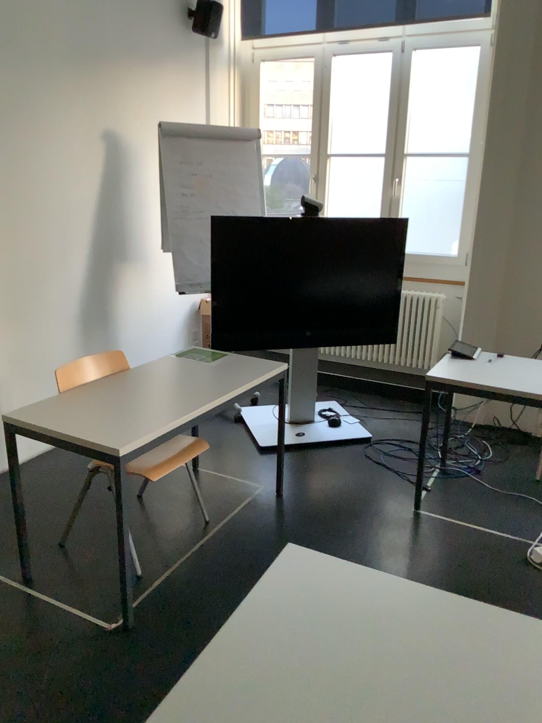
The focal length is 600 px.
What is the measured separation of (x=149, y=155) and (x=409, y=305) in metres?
2.24

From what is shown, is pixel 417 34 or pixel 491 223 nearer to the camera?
pixel 491 223

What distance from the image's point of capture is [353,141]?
186 inches

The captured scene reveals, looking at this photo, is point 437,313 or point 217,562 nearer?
point 217,562

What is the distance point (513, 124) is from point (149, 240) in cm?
250

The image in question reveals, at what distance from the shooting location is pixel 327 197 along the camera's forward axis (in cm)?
493

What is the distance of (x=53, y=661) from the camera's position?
2.05m

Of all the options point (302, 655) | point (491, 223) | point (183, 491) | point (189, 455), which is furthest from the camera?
point (491, 223)

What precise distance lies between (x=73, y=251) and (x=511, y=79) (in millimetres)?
2820

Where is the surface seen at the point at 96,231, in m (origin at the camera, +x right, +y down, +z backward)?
(-1.08, -0.75, -3.70)

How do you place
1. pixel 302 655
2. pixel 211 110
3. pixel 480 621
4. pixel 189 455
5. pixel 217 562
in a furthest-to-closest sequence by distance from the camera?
pixel 211 110
pixel 217 562
pixel 189 455
pixel 480 621
pixel 302 655

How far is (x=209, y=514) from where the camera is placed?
9.73 ft

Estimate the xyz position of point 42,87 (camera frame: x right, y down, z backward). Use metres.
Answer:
(-1.22, -1.42, -3.20)

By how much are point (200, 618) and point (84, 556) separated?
2.14ft

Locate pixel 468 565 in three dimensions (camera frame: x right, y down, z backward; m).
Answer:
(0.87, 0.92, -2.60)

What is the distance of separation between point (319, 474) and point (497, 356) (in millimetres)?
1343

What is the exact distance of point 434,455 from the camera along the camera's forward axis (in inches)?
145

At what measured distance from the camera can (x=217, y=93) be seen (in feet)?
15.8

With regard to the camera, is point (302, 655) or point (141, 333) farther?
point (141, 333)

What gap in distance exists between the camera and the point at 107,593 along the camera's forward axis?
2.40 meters

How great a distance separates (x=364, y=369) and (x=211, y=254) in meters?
1.72

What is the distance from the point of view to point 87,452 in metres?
2.08

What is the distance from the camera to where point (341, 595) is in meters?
1.31
